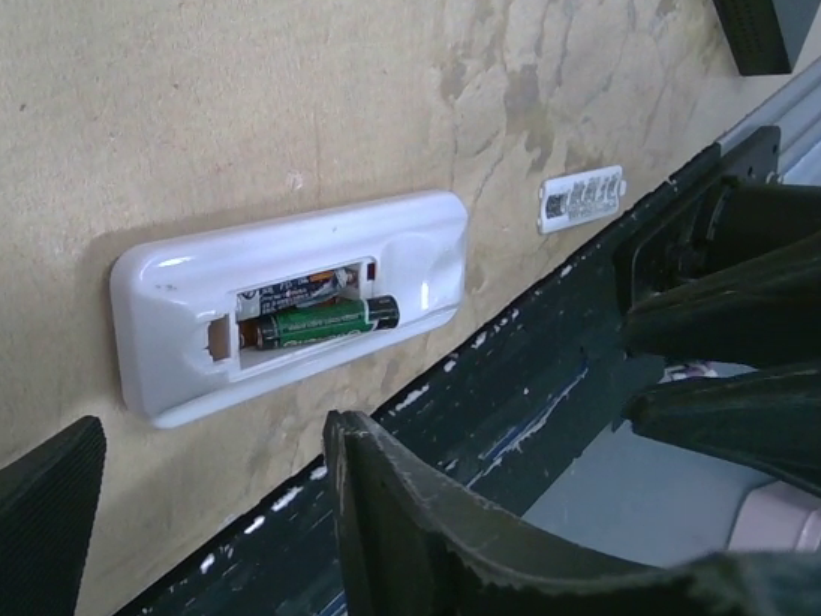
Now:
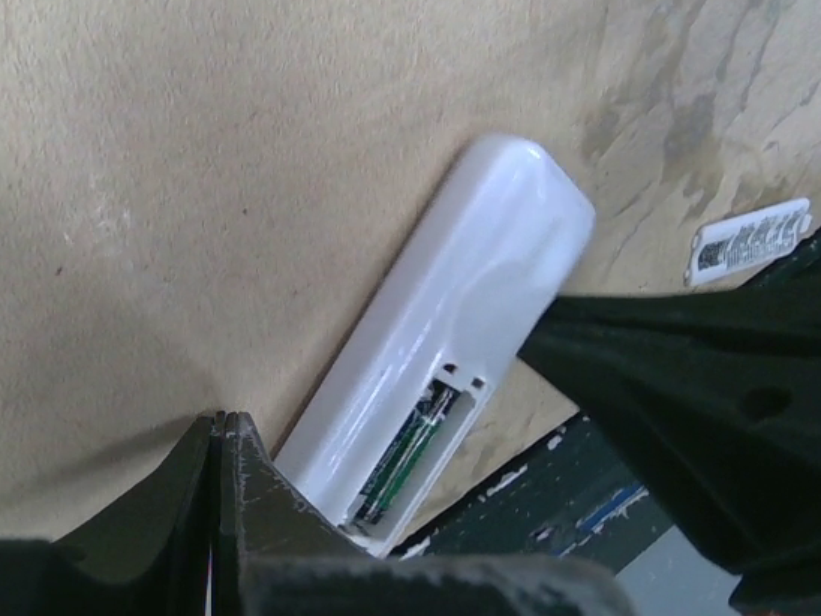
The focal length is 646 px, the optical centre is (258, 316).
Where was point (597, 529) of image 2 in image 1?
[497, 461]
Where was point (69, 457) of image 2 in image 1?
[24, 293]
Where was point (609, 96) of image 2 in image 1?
[456, 49]
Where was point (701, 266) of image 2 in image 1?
[549, 215]
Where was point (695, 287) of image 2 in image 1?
[547, 234]
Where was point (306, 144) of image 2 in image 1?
[223, 38]
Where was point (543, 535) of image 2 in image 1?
[450, 465]
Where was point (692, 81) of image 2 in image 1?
[518, 52]
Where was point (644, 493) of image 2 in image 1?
[533, 431]
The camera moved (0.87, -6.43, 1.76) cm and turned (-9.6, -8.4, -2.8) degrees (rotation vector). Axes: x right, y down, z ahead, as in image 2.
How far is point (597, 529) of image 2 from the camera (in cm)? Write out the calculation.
Match in image 1: (497, 461)
Lens distortion: small
With the camera's turn undone = (497, 461) rotated by (9.6, 8.4, 2.8) degrees = (599, 370)
Disparity in y = 370 - 529 = -159 px
Pixels from centre = 370 - 316 = 54 px
Depth = (focal length × move down - pixels from centre × move ahead) / disparity = (646 × (-6.43) - 54 × 1.76) / (-159) = (-4153.78 - 95.04) / (-159) = -4248.82 / (-159) = 26.7 cm
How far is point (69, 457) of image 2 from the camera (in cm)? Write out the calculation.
Match in image 1: (24, 293)
Lens distortion: small
With the camera's turn undone = (24, 293) rotated by (9.6, 8.4, 2.8) degrees = (127, 177)
Disparity in y = 177 - 457 = -280 px
Pixels from centre = 177 - 316 = -139 px
Depth = (focal length × move down - pixels from centre × move ahead) / disparity = (646 × (-6.43) - (-139) × 1.76) / (-280) = (-4153.78 - (-244.64)) / (-280) = -3909.14 / (-280) = 14.0 cm
